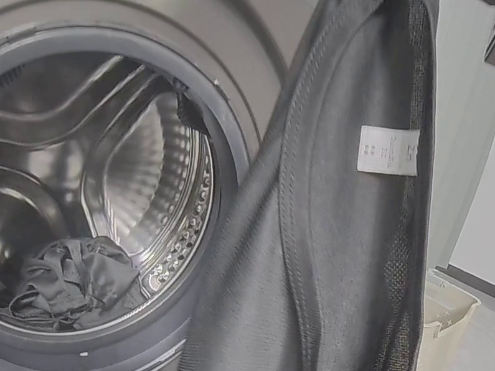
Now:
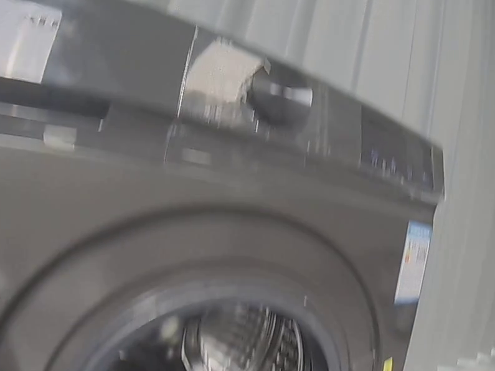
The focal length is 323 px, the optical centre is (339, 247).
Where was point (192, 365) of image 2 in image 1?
[93, 212]
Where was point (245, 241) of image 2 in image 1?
out of view
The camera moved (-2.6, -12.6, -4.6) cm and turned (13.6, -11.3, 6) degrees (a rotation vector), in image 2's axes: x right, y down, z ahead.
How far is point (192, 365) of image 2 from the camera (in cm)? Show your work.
Same point in image 1: (93, 212)
Lens distortion: too large to triangulate
Depth ≈ 54.8 cm
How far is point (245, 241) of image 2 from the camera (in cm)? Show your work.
Same point in image 1: out of view, so can't triangulate
Depth ≈ 29.0 cm
